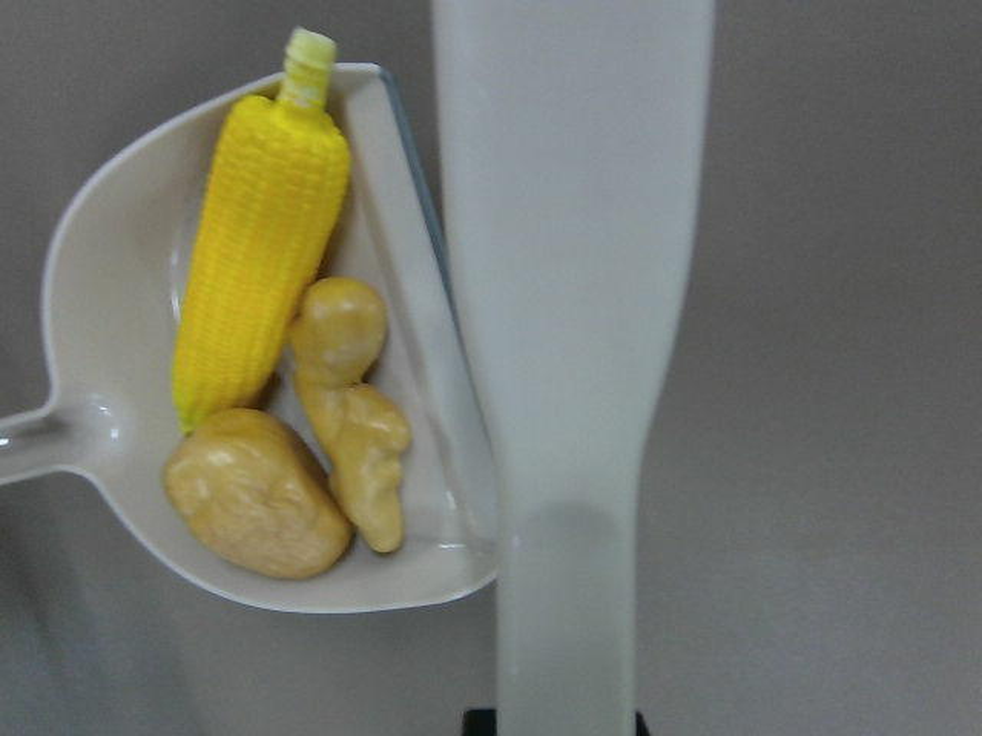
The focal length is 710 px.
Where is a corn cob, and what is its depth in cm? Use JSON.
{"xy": [278, 177], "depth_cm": 27.7}
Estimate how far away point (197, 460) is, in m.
0.32
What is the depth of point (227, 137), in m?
0.28
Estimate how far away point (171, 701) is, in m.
0.46
